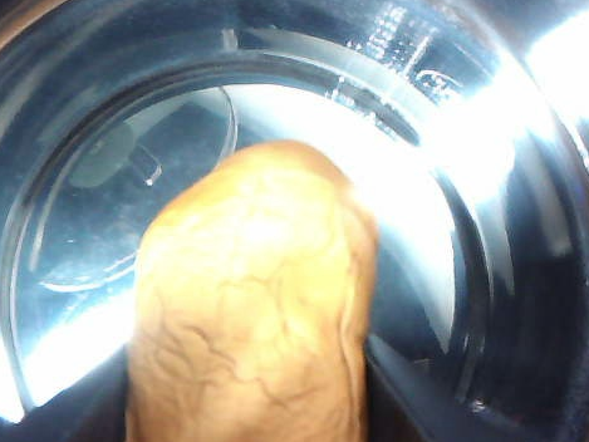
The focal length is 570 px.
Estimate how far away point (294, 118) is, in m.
0.17
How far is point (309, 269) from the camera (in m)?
0.10
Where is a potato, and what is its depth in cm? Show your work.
Position in the image: (253, 343)
Endpoints: (134, 324), (364, 338)
Size in the image = √((364 − 134)² + (338 − 324)²) = 230 px
Actual size ≈ 4.0 cm
Depth = focal length × actual size / size in the image = 570 × 4.0 / 230 = 9.9 cm
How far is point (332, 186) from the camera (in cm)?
10.3
